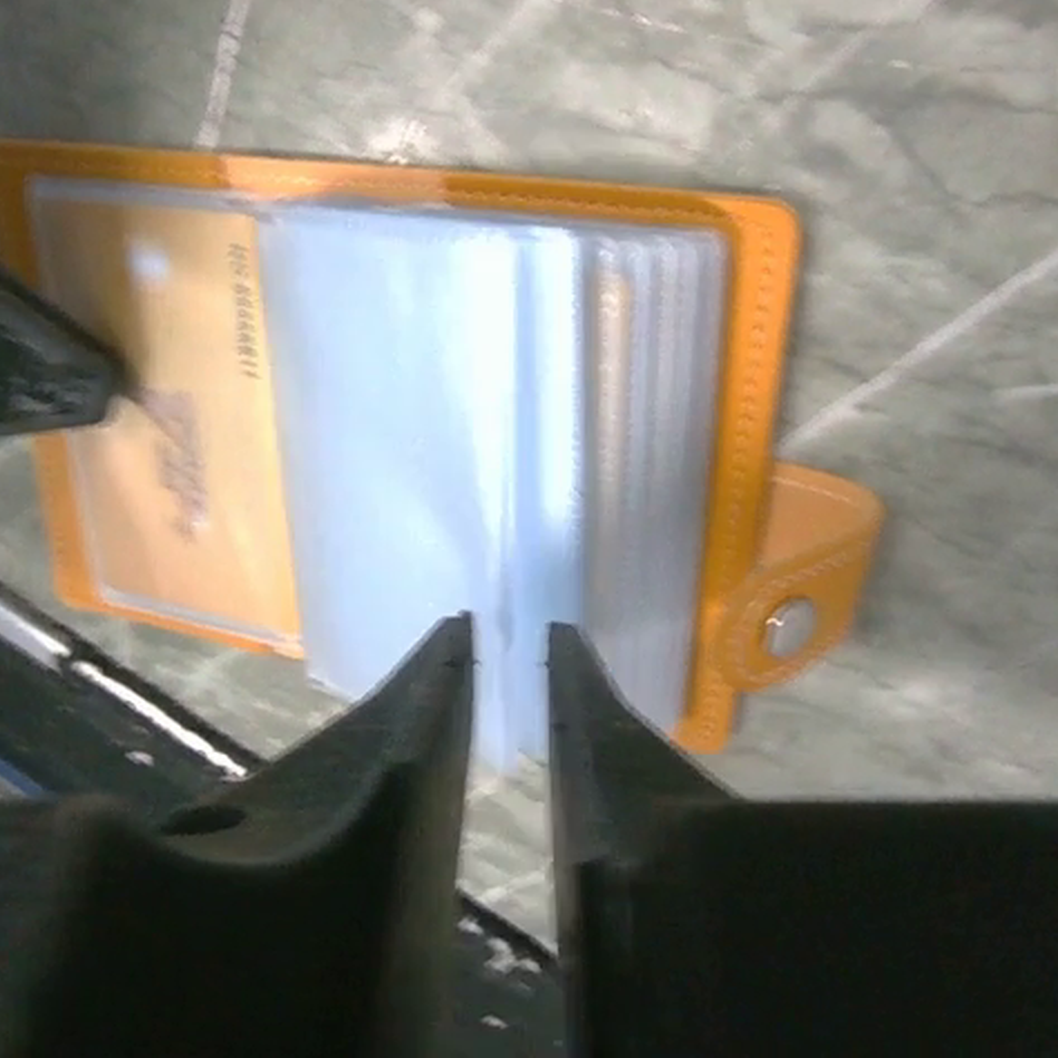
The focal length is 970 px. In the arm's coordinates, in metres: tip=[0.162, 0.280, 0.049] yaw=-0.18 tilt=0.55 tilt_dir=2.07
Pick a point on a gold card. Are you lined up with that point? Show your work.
Gold card: pixel (148, 264)
Going straight down, the gripper lands at: (530, 609)
Offset right in the image ≈ -0.086 m
Offset up in the image ≈ 0.045 m
Image right, in the arm's axes = (cos(yaw), sin(yaw)) = (cos(-0.18), sin(-0.18)) = (0.984, -0.179)
Image up, in the arm's axes = (-sin(yaw), cos(yaw)) = (0.179, 0.984)
Move = offset right × image right + offset up × image up = -0.086 × (0.984, -0.179) + 0.045 × (0.179, 0.984) = (-0.077, 0.060) m
New position = tip + move = (0.162, 0.280) + (-0.077, 0.060) = (0.085, 0.340) m
Length of the move = √((-0.077)² + 0.060²) = 0.098 m
Lined up (within 0.02 m)? 0.098 ≥ 0.02, so no
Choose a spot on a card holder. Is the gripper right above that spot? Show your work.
Card holder: pixel (786, 534)
Going straight down, the gripper lands at: (530, 609)
Offset right in the image ≈ 0.036 m
Offset up in the image ≈ 0.008 m
Image right, in the arm's axes = (cos(yaw), sin(yaw)) = (cos(-0.18), sin(-0.18)) = (0.984, -0.179)
Image up, in the arm's axes = (-sin(yaw), cos(yaw)) = (0.179, 0.984)
Move = offset right × image right + offset up × image up = 0.036 × (0.984, -0.179) + 0.008 × (0.179, 0.984) = (0.037, 0.001) m
New position = tip + move = (0.162, 0.280) + (0.037, 0.001) = (0.199, 0.281) m
Length of the move = √(0.037² + 0.001²) = 0.037 m
Lined up (within 0.02 m)? 0.037 ≥ 0.02, so no
